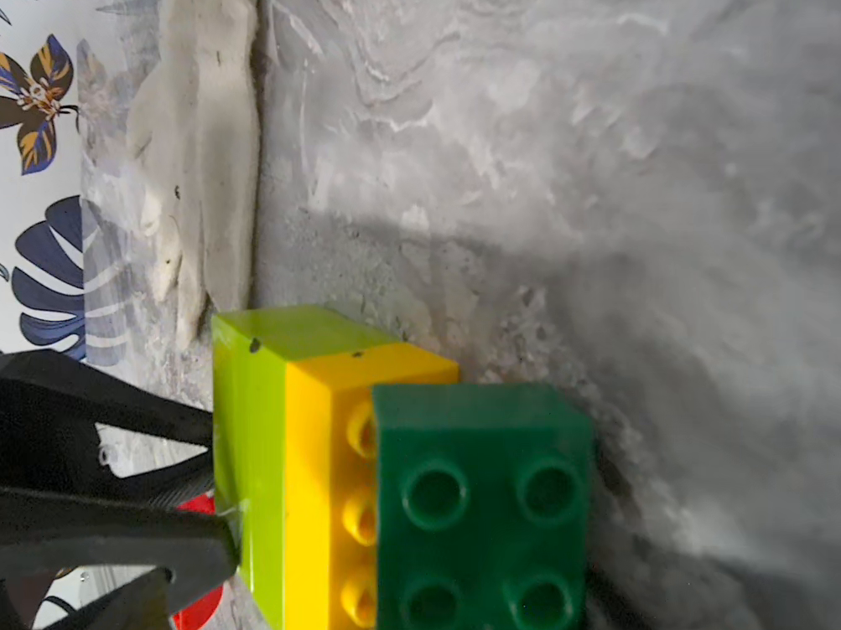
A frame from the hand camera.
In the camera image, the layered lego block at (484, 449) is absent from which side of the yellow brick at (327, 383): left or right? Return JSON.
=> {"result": "left"}
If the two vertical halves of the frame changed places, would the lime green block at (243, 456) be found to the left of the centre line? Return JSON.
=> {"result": "no"}
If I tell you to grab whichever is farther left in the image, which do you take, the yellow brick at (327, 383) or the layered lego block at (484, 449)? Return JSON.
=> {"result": "the yellow brick"}
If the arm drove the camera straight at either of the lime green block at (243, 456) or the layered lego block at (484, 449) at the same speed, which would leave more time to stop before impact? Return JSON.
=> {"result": "the lime green block"}
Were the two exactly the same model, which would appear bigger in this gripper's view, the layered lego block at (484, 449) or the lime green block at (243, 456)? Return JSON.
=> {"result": "the layered lego block"}
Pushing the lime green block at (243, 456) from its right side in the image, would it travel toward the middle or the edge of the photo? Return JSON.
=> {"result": "the edge"}
